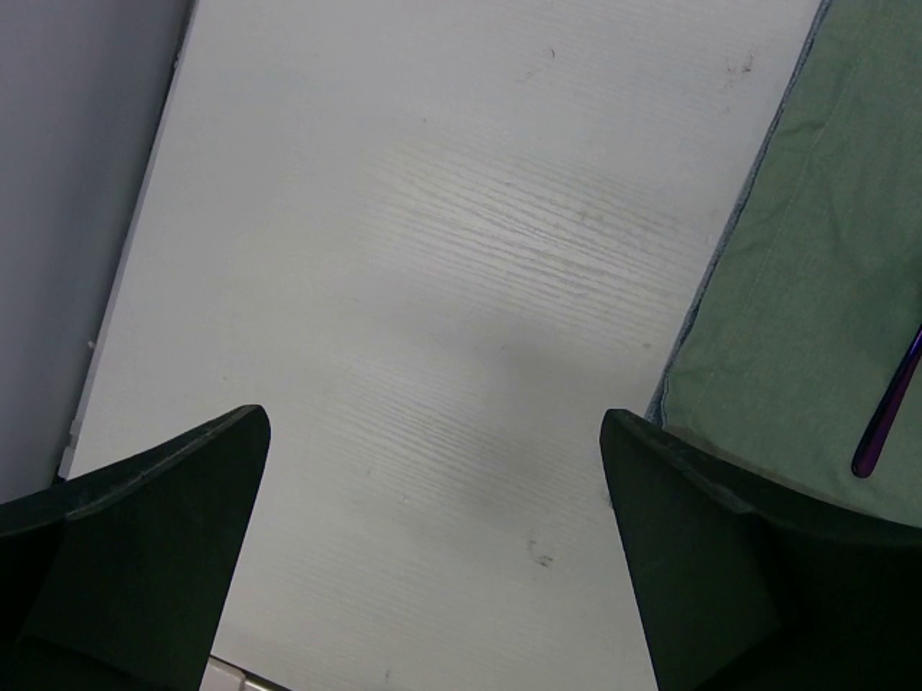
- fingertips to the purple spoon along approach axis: 5.9 cm
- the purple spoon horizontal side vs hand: right
